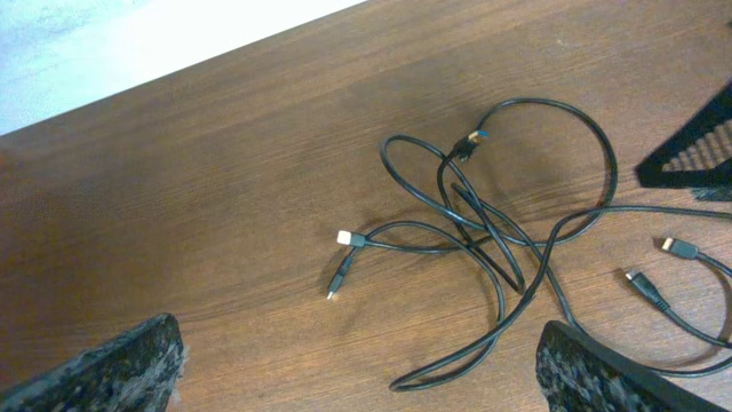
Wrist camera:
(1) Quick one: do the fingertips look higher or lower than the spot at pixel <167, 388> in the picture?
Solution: higher
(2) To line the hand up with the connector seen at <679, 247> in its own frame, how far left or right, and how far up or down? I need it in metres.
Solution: 0.311 to the right, 0.125 down
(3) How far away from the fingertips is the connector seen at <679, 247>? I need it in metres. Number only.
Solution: 0.412
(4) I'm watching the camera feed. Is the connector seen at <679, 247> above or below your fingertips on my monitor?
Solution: above
